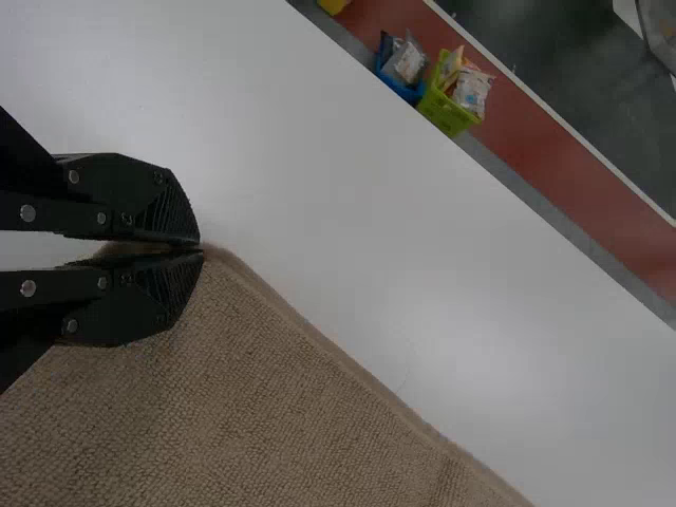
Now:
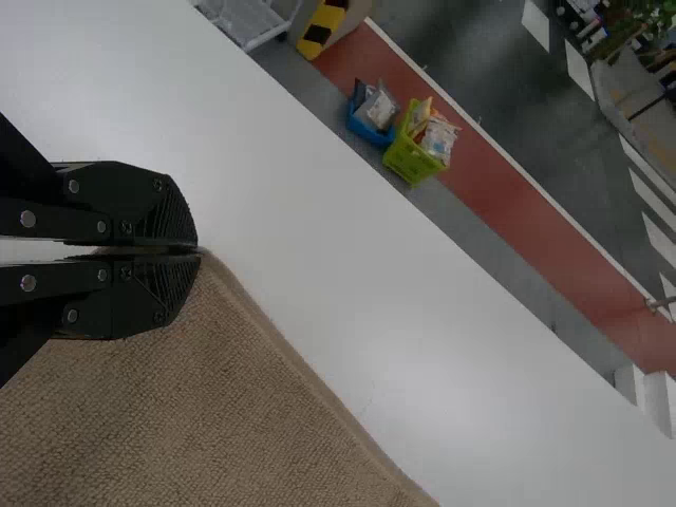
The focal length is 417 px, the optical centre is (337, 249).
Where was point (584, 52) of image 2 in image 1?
out of view
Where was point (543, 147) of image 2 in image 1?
[584, 93]
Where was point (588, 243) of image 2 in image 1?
[634, 194]
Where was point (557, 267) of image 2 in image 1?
[599, 220]
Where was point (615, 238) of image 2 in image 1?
[663, 187]
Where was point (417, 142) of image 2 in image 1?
[449, 94]
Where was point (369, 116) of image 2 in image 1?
[397, 71]
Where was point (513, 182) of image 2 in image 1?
[552, 132]
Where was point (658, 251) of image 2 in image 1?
out of view
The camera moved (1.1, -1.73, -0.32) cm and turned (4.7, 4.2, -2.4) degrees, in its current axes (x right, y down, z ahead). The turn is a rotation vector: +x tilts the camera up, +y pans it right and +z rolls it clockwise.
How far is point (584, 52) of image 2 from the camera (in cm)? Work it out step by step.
In image 1: out of view, so can't triangulate
Depth ≈ 723.6 cm
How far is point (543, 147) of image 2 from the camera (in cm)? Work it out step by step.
In image 1: (584, 93)
Lens distortion: small
With the camera's turn undone = (584, 93) rotated by (-4.7, -4.2, 2.4) degrees = (544, 145)
Shift in y = 145 - 147 = -2 px, too small to triangulate
Depth ≈ 335.1 cm
